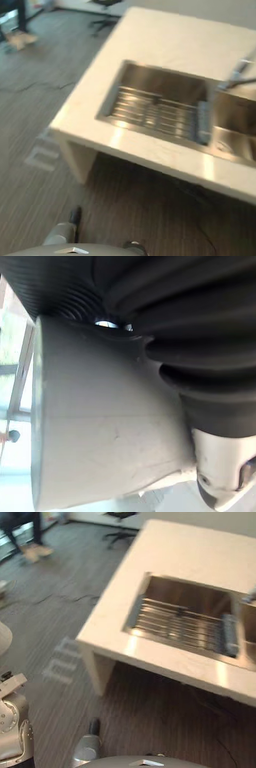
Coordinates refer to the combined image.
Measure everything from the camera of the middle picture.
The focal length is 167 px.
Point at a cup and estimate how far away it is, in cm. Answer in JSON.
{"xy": [100, 428], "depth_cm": 6.1}
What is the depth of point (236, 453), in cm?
6.3
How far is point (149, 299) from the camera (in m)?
0.049
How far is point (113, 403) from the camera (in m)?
0.065
